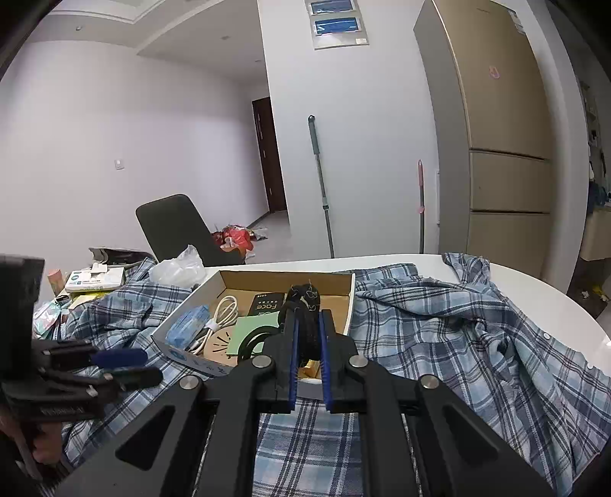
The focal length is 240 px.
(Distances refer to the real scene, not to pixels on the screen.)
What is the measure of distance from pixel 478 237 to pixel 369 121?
835 millimetres

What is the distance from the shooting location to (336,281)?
0.340m

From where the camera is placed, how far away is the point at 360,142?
118.8 cm

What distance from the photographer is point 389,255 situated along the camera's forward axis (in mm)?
477

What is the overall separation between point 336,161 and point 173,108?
1.935 meters

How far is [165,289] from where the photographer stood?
366 mm

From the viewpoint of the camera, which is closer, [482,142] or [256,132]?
[482,142]

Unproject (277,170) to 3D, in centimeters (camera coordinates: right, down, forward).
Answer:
(-47.4, -149.9, 396.2)

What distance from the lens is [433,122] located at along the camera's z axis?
40.45 inches

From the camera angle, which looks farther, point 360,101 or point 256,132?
point 256,132

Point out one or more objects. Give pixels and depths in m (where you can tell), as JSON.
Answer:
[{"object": "dark chair", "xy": [176, 228], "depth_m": 0.943}, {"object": "black hair tie", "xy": [304, 296]}]

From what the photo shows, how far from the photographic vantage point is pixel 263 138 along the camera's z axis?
12.346 ft

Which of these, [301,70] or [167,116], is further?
[167,116]

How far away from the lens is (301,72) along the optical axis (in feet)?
3.521

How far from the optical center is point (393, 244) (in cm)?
137.9

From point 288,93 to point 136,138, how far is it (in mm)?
1381

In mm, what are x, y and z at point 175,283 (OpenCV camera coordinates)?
(-263, 57, 425)

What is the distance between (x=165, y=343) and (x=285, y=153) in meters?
1.290
